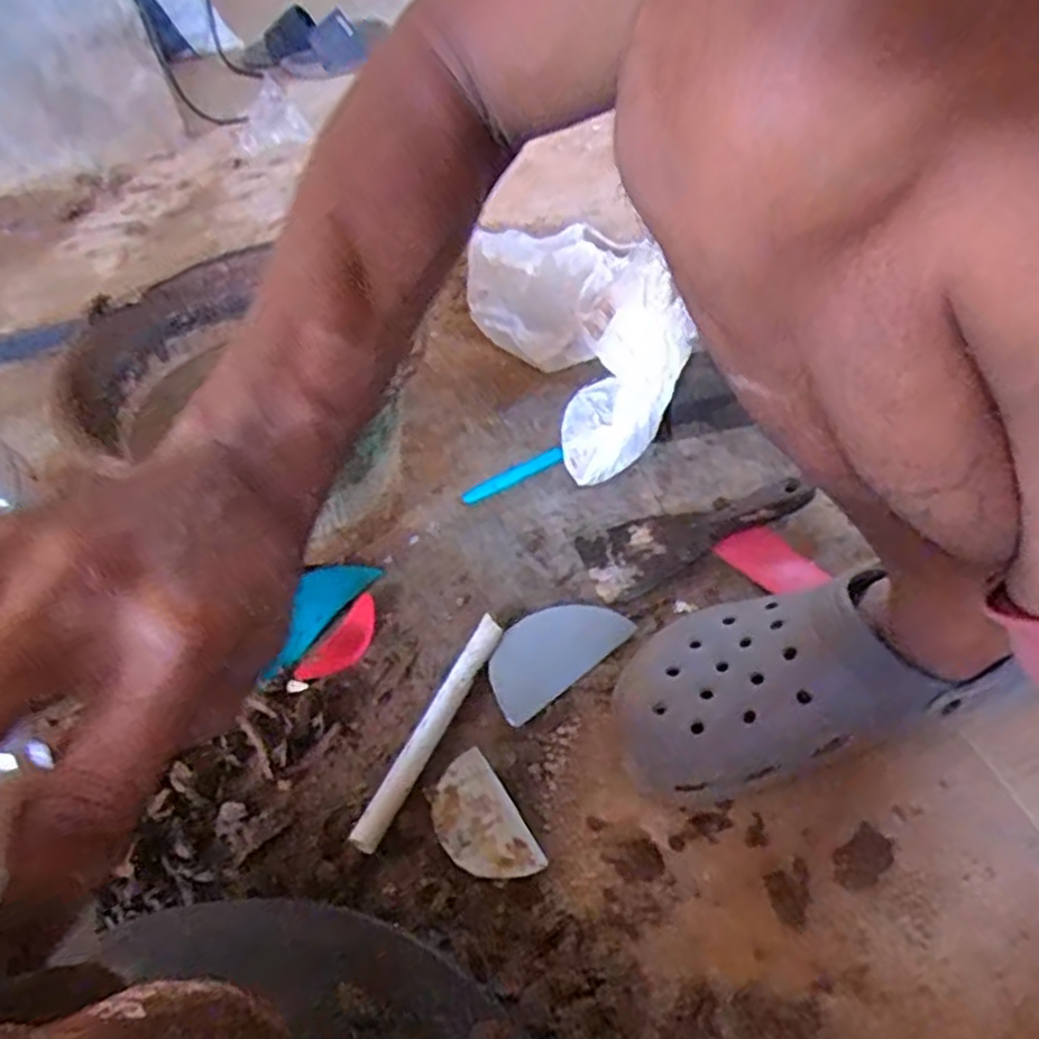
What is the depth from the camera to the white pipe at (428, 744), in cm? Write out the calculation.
Opposite edges: (494, 621), (358, 849)
True size parallel to the image plane ≈ 17.0 cm
Apparent size = √((494 - 358)² + (849 - 621)²) = 265 px
Focal length ≈ 790 px
Distance from the camera = focal length · true size / apparent size = 790 · 17.0 / 265 = 50.7 cm
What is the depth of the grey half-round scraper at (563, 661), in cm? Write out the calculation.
Opposite edges: (505, 720), (629, 619)
True size parallel to the image plane ≈ 11.1 cm
Apparent size = √((629 - 505)² + (720 - 619)²) = 160 px
Distance from the camera = focal length · true size / apparent size = 790 · 11.1 / 160 = 54.8 cm
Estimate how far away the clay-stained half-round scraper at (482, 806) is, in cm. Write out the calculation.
Opposite edges: (458, 756), (531, 876)
True size parallel to the image plane ≈ 8.3 cm
Apparent size = √((531 - 458)² + (876 - 756)²) = 140 px
Distance from the camera = focal length · true size / apparent size = 790 · 8.3 / 140 = 46.8 cm
